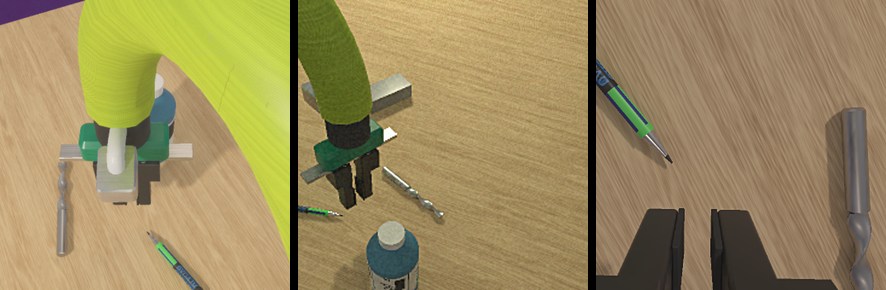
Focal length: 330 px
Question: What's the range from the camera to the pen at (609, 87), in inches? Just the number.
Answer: 6.7

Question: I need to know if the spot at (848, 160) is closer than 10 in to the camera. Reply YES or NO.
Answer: YES.

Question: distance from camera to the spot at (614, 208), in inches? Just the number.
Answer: 7.5

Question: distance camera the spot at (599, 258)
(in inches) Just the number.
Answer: 7.6

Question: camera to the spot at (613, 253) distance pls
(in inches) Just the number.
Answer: 7.6

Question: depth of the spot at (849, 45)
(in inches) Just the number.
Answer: 7.4

